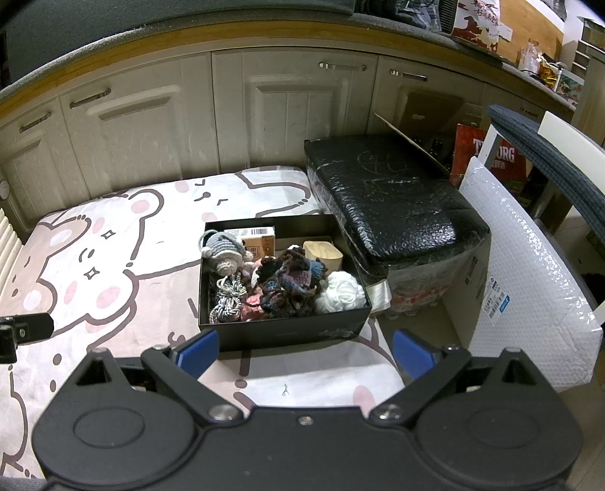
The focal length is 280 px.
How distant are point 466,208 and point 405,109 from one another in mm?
322

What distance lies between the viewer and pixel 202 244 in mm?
368

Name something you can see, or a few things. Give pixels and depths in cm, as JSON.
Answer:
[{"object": "black box", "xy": [287, 334], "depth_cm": 32.8}]

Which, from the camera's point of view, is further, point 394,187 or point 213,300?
point 394,187

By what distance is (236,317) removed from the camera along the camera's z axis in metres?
0.329

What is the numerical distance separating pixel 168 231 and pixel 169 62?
0.340 metres

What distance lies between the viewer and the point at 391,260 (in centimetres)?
38.4

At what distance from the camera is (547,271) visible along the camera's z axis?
302mm

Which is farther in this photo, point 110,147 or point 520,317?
point 110,147

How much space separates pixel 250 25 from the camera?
1.197 feet

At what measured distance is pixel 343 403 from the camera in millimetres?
303

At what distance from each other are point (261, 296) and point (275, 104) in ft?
1.414

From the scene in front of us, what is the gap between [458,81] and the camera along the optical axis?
544mm

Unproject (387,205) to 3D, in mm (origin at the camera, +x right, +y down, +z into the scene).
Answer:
(128, -95, 438)

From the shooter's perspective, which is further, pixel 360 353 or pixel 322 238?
pixel 322 238

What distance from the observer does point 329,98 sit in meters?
0.547

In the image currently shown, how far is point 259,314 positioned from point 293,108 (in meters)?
0.458

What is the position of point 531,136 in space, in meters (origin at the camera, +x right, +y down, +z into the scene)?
(0.358, -0.206, 0.312)
